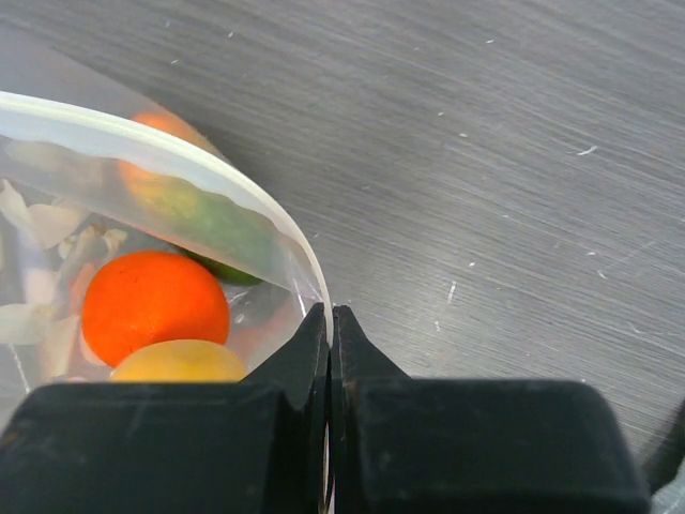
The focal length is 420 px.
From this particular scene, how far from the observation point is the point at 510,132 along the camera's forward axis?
0.290 meters

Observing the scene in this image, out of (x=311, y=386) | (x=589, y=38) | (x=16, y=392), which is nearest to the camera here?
(x=311, y=386)

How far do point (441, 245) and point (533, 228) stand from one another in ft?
0.219

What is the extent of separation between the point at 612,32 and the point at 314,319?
0.992 feet

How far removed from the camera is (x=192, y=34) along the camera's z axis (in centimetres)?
28.2

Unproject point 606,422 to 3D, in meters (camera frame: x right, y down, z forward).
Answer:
(0.021, 0.013, 0.033)

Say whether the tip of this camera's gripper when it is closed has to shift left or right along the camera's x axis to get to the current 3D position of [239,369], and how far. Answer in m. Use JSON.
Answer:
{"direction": "left", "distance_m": 0.040}

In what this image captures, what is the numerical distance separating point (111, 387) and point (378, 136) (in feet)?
0.912

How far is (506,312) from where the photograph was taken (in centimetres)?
30.7

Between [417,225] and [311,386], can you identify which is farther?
[417,225]

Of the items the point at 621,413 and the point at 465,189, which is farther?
the point at 621,413

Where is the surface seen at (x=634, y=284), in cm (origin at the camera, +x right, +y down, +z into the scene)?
(21.8, 1.6, 30.4)

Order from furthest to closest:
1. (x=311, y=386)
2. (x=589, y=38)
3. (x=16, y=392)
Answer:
1. (x=16, y=392)
2. (x=589, y=38)
3. (x=311, y=386)

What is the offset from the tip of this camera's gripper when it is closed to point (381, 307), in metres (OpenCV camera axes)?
(0.035, 0.016, 0.157)

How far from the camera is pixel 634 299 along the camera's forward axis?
30.6 centimetres

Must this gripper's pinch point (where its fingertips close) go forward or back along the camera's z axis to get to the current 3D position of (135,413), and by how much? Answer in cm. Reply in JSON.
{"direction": "back", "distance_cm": 11.6}

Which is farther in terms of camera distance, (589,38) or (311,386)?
(589,38)

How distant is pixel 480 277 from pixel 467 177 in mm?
73

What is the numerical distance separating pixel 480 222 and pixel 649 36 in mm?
166

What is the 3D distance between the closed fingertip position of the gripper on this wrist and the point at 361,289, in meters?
0.157

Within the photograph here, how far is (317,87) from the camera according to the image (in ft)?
0.940

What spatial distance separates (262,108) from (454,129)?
0.436ft

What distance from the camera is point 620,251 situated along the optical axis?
0.988 ft

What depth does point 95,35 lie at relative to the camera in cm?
28.2

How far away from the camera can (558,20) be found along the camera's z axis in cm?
28.1

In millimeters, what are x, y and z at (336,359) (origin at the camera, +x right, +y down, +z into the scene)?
(0, 22, 97)

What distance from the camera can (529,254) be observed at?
0.301 metres
